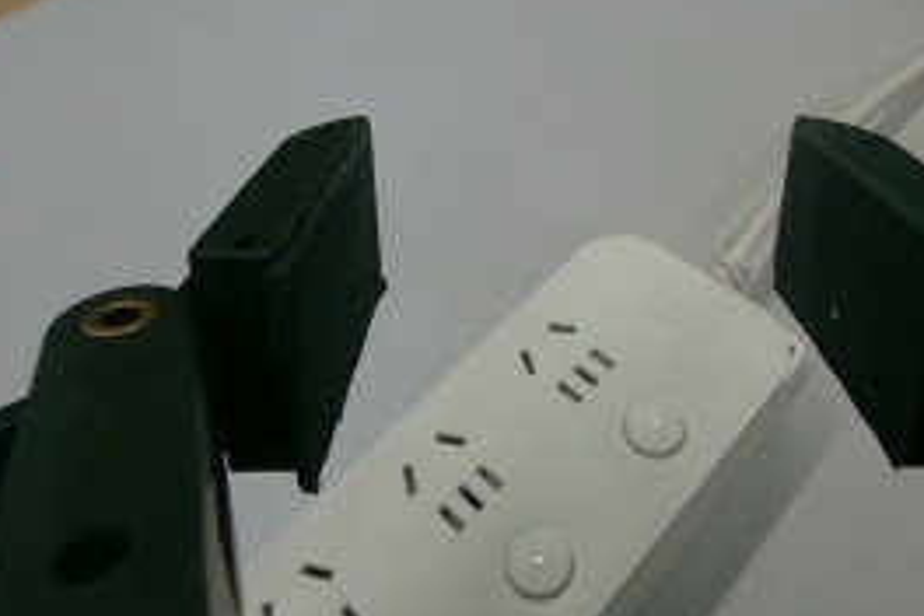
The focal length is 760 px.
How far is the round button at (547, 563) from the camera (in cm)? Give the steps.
Actual size ≈ 1.4 cm
Opposite edges: (509, 563), (572, 563)
Size in pixels = 572 - 509 = 63 px
Depth = focal length * actual size / size in pixels = 760 * 1.4 / 63 = 16.9 cm
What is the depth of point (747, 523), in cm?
19.6
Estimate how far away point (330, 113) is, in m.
0.326
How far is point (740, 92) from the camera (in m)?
0.306
